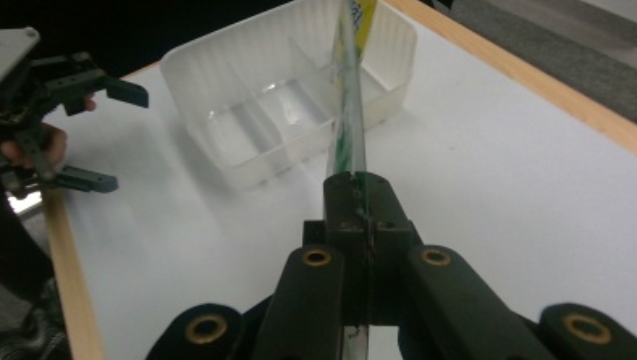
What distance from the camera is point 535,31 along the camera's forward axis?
4.821 feet

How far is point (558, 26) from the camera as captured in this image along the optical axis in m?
1.47

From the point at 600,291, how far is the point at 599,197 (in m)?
0.09

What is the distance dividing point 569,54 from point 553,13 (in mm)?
271

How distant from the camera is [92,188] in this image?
0.979 feet

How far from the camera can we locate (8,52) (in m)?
0.28

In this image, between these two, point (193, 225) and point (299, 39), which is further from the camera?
point (299, 39)

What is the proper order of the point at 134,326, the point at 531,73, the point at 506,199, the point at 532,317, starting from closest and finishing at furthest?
the point at 532,317, the point at 134,326, the point at 506,199, the point at 531,73

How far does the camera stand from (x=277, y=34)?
0.40m

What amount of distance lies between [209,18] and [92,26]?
0.37 metres

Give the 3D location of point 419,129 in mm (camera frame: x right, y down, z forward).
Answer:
(111, -55, 386)

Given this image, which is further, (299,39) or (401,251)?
(299,39)

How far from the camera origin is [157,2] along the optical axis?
112.5 centimetres

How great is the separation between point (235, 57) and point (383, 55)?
6.67 inches

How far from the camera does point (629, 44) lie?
136.3 cm

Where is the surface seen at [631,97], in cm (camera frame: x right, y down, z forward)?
(110.8, -29.2, 122.4)

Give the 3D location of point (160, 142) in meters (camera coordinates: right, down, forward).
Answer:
(-0.185, -0.044, 0.413)

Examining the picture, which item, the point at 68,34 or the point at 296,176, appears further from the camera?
the point at 68,34

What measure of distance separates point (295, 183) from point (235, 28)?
0.580 feet

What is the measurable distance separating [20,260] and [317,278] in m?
0.59

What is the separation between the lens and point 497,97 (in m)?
0.40

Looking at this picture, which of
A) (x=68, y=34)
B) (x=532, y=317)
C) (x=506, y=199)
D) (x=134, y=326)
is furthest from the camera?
(x=68, y=34)

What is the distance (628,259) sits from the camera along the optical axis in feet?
0.93
